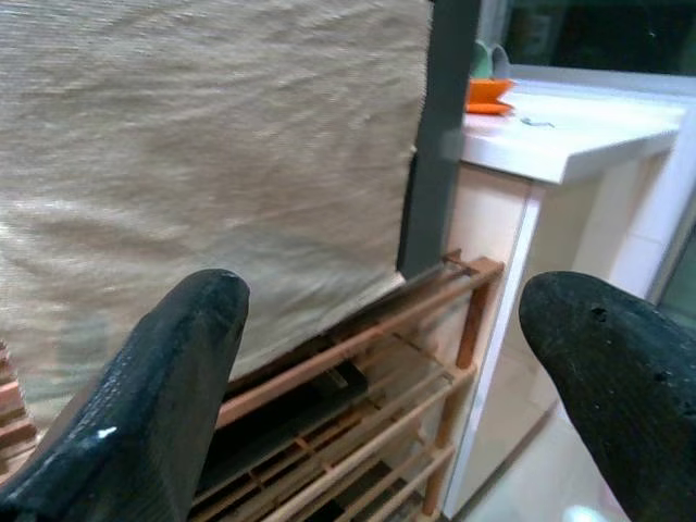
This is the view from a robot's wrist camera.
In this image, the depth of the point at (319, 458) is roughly 20.3 inches.
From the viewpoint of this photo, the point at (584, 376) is 3.1 inches away.
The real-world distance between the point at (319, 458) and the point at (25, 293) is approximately 15.2 inches.
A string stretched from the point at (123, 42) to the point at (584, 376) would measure 9.5 inches.
